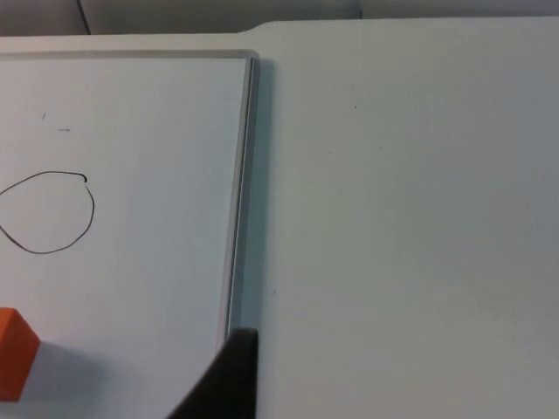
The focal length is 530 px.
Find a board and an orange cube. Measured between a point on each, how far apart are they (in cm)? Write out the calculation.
Board: pixel (125, 144), depth ~ 56.1 cm
Orange cube: pixel (20, 342), depth ~ 38.7 cm
Difference across the image ~ 17.1 cm
Depth difference = 56.1 - 38.7 = 17.4 cm
Distance = sqrt(difference across the image**2 + depth difference**2) = sqrt(17.1**2 + 17.4**2) = 24.4 cm
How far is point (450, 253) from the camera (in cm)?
46.0
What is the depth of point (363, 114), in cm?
58.7
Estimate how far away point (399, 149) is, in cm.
54.8
